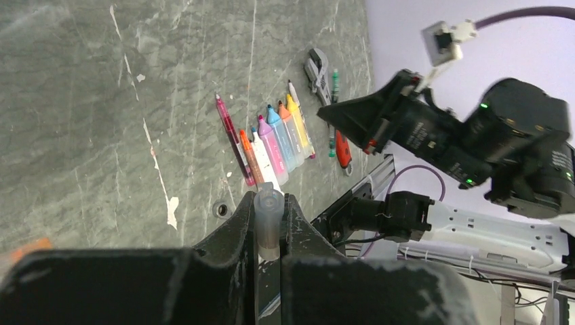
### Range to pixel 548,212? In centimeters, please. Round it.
29 centimeters

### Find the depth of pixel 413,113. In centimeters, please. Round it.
32 centimeters

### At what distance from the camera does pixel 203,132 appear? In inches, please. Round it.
13 inches

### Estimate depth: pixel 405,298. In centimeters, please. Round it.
3 centimeters

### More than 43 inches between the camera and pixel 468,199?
no

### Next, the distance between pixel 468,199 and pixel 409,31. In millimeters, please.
447 millimeters

